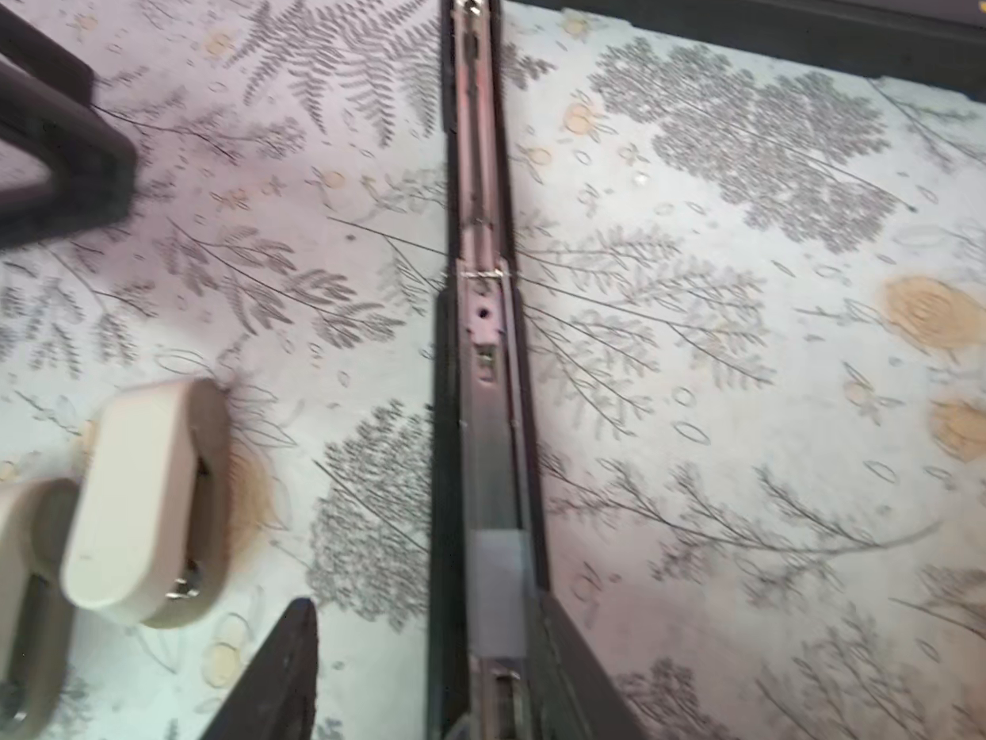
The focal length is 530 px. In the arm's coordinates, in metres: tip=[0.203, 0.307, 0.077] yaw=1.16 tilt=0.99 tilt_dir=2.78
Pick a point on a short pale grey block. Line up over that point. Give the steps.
Short pale grey block: pixel (497, 585)
Going straight down, the gripper lands at: (433, 635)
Offset right in the image ≈ 0.017 m
Offset up in the image ≈ 0.009 m
Image right, in the arm's axes = (cos(yaw), sin(yaw)) = (cos(1.16), sin(1.16)) = (0.399, 0.917)
Image up, in the arm's axes = (-sin(yaw), cos(yaw)) = (-0.917, 0.399)
Move = offset right · image right + offset up · image up = 0.017 · (0.399, 0.917) + 0.009 · (-0.917, 0.399) = (-0.001, 0.019) m
Target = tip + move = (0.203, 0.307) + (-0.001, 0.019) = (0.202, 0.326) m
Length of the move = √((-0.001)² + 0.019²) = 0.019 m
Lined up before moving (within 0.02 m)? 0.019 < 0.02, so yes
